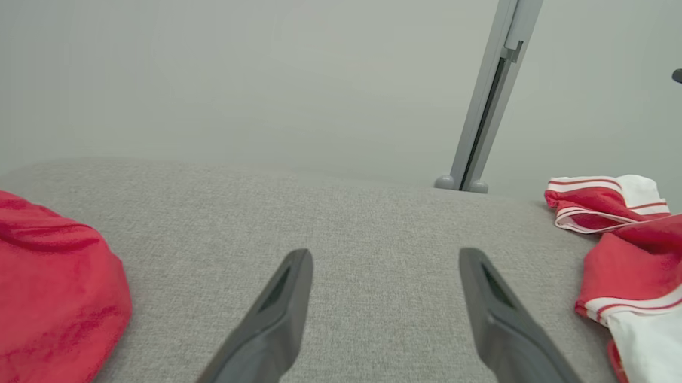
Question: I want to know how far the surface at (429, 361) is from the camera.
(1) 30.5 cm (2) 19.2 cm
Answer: (2) 19.2 cm

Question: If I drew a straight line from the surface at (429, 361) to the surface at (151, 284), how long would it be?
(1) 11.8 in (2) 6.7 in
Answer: (2) 6.7 in

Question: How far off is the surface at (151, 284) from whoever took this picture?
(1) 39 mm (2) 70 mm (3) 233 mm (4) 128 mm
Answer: (3) 233 mm

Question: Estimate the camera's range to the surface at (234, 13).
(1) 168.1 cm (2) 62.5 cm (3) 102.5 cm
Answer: (2) 62.5 cm

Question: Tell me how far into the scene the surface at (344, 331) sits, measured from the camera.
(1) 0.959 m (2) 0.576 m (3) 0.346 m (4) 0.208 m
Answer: (4) 0.208 m

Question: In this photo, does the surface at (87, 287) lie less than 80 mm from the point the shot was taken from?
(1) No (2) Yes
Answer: (1) No

